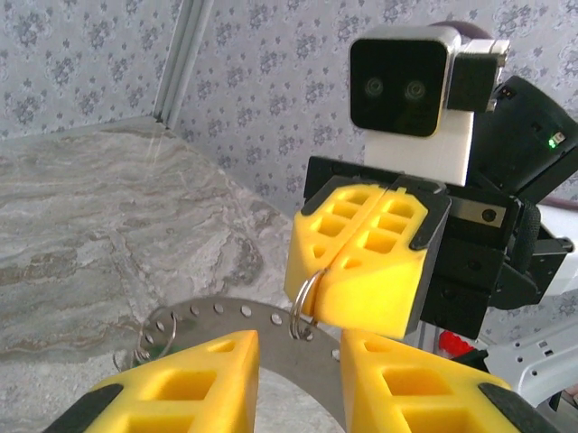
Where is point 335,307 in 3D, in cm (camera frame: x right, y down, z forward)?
(1.3, 2.8, 10.9)

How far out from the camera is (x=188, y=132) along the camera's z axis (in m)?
0.87

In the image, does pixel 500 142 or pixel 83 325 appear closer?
pixel 500 142

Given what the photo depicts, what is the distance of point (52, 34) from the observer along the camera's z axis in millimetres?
536

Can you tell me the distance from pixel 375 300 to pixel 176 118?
0.86 meters

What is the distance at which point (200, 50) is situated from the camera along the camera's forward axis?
0.77 meters

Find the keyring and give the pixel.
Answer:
[296,310]

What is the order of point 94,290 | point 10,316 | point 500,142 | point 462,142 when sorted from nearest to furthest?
point 462,142 < point 500,142 < point 10,316 < point 94,290

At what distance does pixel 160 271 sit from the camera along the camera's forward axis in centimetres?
49.5

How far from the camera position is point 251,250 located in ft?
2.02

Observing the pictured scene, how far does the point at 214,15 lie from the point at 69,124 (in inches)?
14.27

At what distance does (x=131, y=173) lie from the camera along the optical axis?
623mm

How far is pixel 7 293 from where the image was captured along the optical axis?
1.251 feet

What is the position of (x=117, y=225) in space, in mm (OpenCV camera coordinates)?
(-259, 13, 521)

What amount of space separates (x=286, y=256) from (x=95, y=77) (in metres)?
0.48

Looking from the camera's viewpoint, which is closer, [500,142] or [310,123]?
[500,142]

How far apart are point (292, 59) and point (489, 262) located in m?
0.65

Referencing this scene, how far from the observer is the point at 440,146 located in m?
0.16
